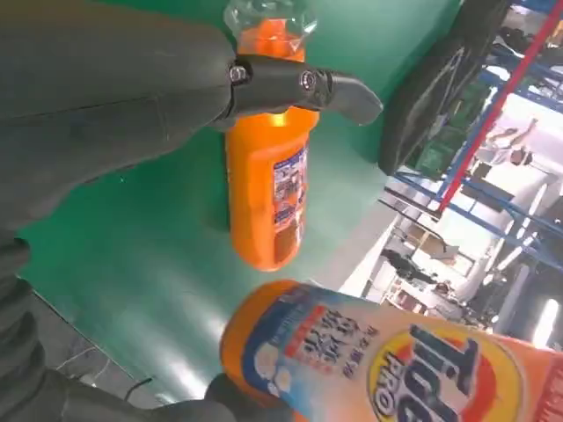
Prompt: how far away is pixel (391, 101) from the camera in this shot
Use cm. No need to be exact. Just the number.
Response: 62

Prompt: Tell me whether pixel (221, 225) is closer to the camera than pixel (275, 24). Write 1 for yes and 0 for no.
Response: 0

Prompt: Estimate the distance from the camera to pixel (294, 34). Use cm. No need to be exact. Just the number.
Response: 24

Prompt: Compute the norm of the vector from pixel (294, 34) to pixel (91, 216). Use cm. No need to be exact. Just the number.
Response: 18

